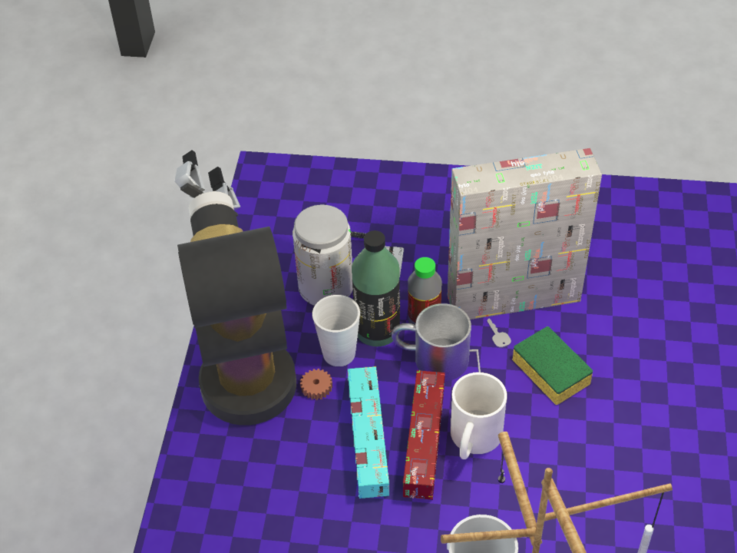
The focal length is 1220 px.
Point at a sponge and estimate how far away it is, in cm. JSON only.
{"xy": [552, 365], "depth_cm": 178.4}
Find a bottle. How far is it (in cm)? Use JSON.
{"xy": [423, 288], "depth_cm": 180.3}
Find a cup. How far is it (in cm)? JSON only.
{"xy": [337, 319], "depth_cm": 182.9}
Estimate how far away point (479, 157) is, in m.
3.228
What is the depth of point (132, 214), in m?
3.128
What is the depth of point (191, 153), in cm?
183.6
